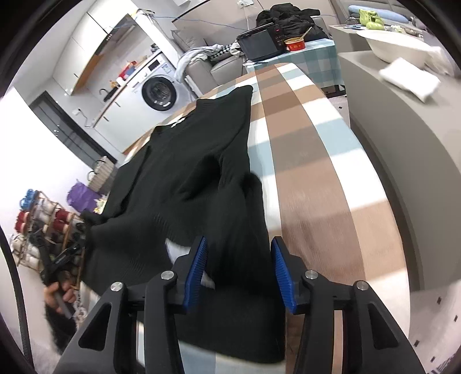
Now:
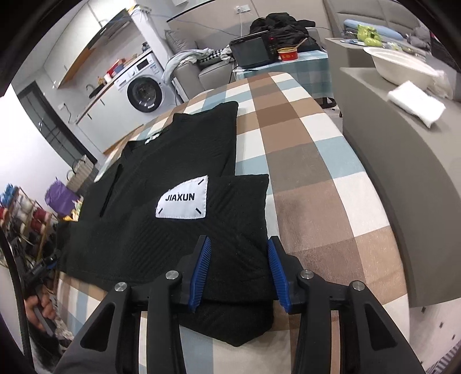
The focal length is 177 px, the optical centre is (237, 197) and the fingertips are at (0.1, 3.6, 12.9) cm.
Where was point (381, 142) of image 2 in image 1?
[380, 120]
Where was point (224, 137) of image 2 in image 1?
[239, 119]
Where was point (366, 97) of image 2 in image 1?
[364, 79]
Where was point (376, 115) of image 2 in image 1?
[374, 95]
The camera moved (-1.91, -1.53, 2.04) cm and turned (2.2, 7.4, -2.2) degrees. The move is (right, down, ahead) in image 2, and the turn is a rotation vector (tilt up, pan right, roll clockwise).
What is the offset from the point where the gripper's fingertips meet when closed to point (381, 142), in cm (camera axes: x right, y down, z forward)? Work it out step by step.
Same point in image 1: (380, 120)
Lens distortion: too large to triangulate
Estimated depth ≈ 17.4 cm
Right of the camera ≈ 20.0 cm
Down from the camera ≈ -7.6 cm
From the fingertips = (right, down, depth) − fingertips = (20.0, -7.6, 17.4) − (0.1, 3.6, 12.9) = (19.9, -11.2, 4.5) cm
If I closed now, would that point be between the fingertips? no
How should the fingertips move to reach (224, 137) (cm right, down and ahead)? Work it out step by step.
Same point in image 1: (239, 119)
Lens distortion: too large to triangulate
Estimated depth ≈ 26.6 cm
Right of the camera ≈ -2.1 cm
Down from the camera ≈ -9.4 cm
From the fingertips = (right, down, depth) − fingertips = (-2.1, -9.4, 26.6) − (0.1, 3.6, 12.9) = (-2.2, -13.0, 13.7) cm
If I closed now, would that point be between the fingertips? no
